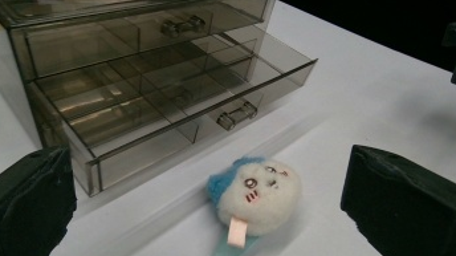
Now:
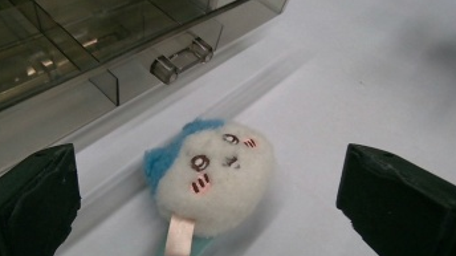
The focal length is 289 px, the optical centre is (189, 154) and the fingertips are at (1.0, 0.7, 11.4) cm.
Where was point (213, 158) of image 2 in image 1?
[260, 180]
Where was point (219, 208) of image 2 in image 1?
[264, 213]
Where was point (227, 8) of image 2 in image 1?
[267, 83]
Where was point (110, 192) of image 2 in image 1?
[182, 204]
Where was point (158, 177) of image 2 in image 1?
[221, 191]
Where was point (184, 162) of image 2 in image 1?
[240, 182]
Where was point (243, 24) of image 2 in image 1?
[276, 93]
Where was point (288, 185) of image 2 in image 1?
[311, 209]
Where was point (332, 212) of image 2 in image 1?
[345, 232]
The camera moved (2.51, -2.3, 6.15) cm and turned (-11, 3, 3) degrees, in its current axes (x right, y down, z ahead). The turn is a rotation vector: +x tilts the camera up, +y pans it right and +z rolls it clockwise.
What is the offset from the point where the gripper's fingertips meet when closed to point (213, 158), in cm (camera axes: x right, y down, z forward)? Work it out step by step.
Same point in image 1: (260, 180)
Lens distortion: small
Corrected for the turn = (260, 180) rotated by (11, -3, -3) degrees = (244, 121)
Disparity in y = 121 − 158 = -37 px
Pixels from centre = 121 − 154 = -33 px
Depth = (focal length × move down − pixels from centre × move ahead) ÷ disparity = (289 × (-2.3) − (-33) × 6.15) ÷ (-37) = (-664.7 − (-202.95)) ÷ (-37) = -461.75 ÷ (-37) = 12.5 cm
Right of the camera = (x − centre x) × depth ÷ focal length = (213 − 189) × 12.5 ÷ 289 = 1.0 cm
Down from the camera = (y − centre y) × depth ÷ focal length = (158 − 154) × 12.5 ÷ 289 = 0.2 cm
From the fingertips = (right, down, depth) − fingertips = (1.0, 0.2, 12.5) − (1.0, 0.7, 11.4) = (0.0, -0.5, 1.1) cm
Between the fingers? maybe
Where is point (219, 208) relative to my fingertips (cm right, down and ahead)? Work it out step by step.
Same point in image 1: (264, 213)
Lens distortion: small
Corrected for the turn = (264, 213) rotated by (11, -3, -3) degrees = (248, 153)
Disparity in y = 153 − 208 = -55 px
Pixels from centre = 153 − 154 = -1 px
Depth = (focal length × move down − pixels from centre × move ahead) ÷ disparity = (289 × (-2.3) − (-1) × 6.15) ÷ (-55) = (-664.7 − (-6.15)) ÷ (-55) = -658.55 ÷ (-55) = 12.0 cm
Right of the camera = (x − centre x) × depth ÷ focal length = (219 − 189) × 12.0 ÷ 289 = 1.2 cm
Down from the camera = (y − centre y) × depth ÷ focal length = (208 − 154) × 12.0 ÷ 289 = 2.2 cm
From the fingertips = (right, down, depth) − fingertips = (1.2, 2.2, 12.0) − (1.0, 0.7, 11.4) = (0.2, 1.5, 0.6) cm
Between the fingers? maybe
